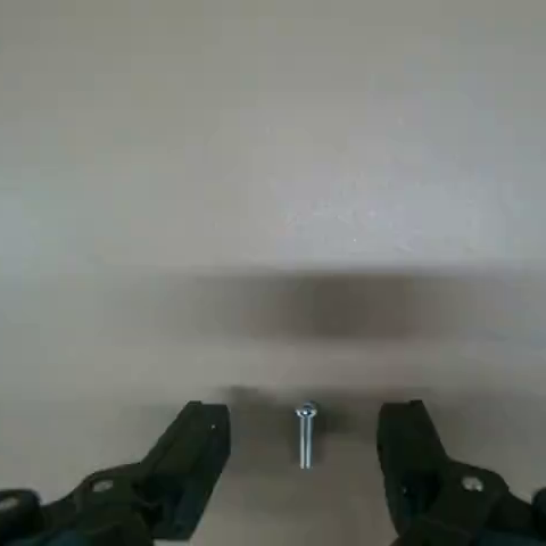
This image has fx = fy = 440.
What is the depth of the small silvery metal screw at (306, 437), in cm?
19.7
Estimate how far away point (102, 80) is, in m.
0.189
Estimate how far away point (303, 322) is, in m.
0.187
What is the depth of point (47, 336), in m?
0.196
